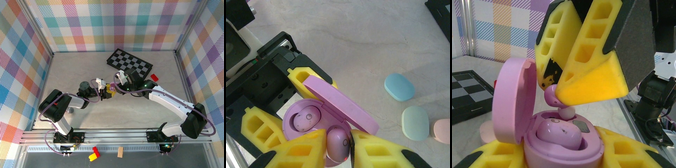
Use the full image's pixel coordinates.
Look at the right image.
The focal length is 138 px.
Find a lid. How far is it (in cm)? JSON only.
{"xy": [515, 101], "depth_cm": 4.7}
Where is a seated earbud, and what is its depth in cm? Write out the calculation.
Position in the image: (559, 134)
Edges: (538, 126), (581, 139)
Apparent span = √((581 - 538)² + (139 - 126)²) = 45 px
Real span ≈ 2.0 cm
Depth = focal length · real span / apparent span = 138 · 2.0 / 45 = 6.1 cm
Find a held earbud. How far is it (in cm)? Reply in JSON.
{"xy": [552, 97], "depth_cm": 8.0}
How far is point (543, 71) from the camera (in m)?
0.091
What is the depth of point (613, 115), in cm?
42.4
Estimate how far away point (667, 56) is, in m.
0.358
